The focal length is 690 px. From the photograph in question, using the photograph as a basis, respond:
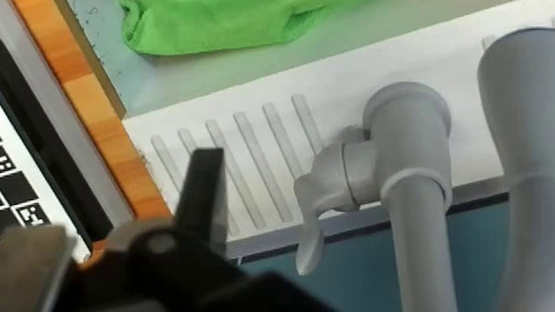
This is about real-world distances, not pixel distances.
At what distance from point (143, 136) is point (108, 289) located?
1.022ft

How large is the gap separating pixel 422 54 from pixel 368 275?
120mm

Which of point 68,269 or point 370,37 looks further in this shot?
point 370,37

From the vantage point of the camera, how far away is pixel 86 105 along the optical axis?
1.348 feet

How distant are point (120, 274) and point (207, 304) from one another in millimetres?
26

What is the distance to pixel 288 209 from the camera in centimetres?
43.8

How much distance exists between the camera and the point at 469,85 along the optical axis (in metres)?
0.373

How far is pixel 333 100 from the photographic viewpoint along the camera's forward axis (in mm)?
389

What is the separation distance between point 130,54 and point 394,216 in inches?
8.73

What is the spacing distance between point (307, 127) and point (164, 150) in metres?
0.090

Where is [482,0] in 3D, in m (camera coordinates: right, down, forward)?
(0.110, -0.083, 0.361)

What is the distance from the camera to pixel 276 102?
395 mm

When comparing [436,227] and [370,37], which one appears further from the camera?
[370,37]

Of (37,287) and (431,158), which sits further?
(431,158)

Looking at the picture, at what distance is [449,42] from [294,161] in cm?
11.6

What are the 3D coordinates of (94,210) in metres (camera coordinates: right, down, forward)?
(-0.111, 0.032, 0.427)

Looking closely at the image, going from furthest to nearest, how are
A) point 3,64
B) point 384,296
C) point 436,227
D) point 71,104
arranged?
point 71,104 > point 3,64 > point 384,296 > point 436,227

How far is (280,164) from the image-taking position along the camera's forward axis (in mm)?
419

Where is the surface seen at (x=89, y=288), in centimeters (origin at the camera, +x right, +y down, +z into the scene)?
(-3.0, 2.1, 11.4)

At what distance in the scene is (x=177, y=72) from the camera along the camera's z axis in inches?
17.44

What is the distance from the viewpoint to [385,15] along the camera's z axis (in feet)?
1.289

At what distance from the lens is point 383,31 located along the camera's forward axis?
375 mm

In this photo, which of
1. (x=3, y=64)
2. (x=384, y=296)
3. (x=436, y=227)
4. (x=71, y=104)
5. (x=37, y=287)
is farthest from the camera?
(x=71, y=104)
